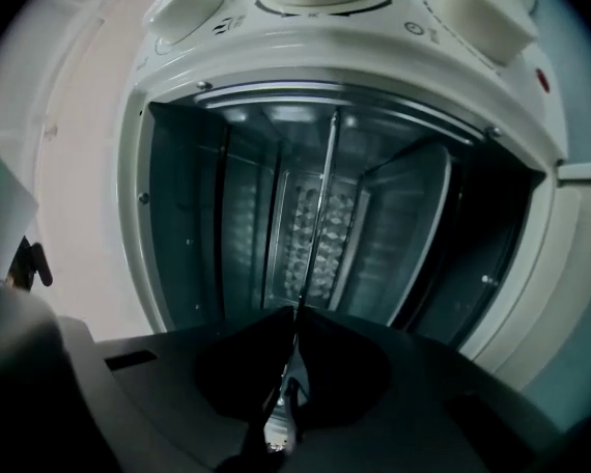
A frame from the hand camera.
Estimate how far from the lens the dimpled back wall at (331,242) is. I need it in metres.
The depth is 0.297 metres.
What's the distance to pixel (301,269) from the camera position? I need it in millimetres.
Approximately 330 millimetres.
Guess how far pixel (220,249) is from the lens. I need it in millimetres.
About 144 millimetres.
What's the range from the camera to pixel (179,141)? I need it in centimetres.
Maybe 8.0 centimetres.
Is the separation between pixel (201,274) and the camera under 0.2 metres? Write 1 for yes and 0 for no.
1
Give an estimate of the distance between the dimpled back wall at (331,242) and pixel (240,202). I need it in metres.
They're about 0.190 metres apart.
